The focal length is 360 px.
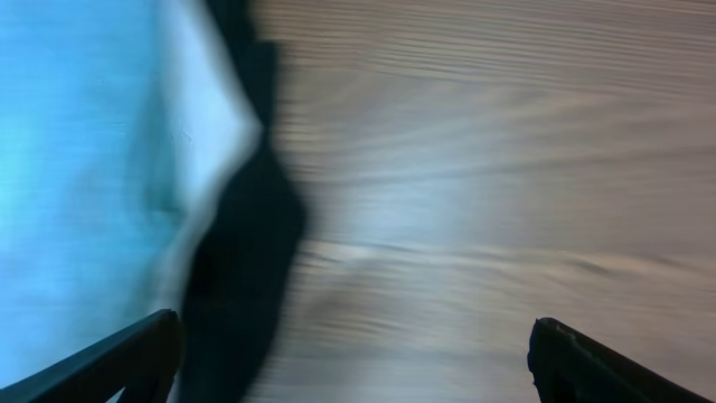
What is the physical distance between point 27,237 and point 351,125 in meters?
0.190

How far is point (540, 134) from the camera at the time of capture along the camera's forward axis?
26.5cm

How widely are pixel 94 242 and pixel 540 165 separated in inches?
11.05

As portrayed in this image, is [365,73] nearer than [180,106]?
No

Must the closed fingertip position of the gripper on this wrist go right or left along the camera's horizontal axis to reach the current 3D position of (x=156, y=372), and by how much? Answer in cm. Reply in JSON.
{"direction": "left", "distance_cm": 4.7}

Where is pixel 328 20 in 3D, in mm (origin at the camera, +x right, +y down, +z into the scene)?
(-23, -130, 259)

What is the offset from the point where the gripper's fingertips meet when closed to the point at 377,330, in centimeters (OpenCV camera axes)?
(1.3, 5.4, 15.4)

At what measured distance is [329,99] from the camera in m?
0.256

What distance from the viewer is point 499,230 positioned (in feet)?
0.849

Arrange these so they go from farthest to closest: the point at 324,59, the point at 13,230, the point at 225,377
the point at 324,59 → the point at 225,377 → the point at 13,230

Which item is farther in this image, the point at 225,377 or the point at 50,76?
the point at 225,377

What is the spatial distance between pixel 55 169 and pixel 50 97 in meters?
0.037

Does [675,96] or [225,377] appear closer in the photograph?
[225,377]

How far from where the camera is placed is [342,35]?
0.851ft

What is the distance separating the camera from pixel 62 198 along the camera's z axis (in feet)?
0.579

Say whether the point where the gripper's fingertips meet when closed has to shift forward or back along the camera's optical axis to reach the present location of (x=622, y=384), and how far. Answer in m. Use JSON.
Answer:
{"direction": "back", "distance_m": 0.031}

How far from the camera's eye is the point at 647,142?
0.887ft

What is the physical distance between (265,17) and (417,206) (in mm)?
172

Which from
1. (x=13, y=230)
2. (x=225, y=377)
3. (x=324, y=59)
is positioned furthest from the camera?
(x=324, y=59)

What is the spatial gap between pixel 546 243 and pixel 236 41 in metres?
0.250

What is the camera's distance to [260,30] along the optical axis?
25.2 cm

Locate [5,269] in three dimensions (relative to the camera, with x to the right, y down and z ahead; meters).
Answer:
(-0.176, 0.033, 0.178)

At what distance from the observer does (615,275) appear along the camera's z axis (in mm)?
263

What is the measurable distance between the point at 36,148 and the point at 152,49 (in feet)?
0.246

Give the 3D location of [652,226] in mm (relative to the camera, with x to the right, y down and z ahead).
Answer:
(217, 18, 267)

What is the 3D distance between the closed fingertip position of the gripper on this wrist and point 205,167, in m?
0.148

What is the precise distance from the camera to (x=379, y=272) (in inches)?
9.89
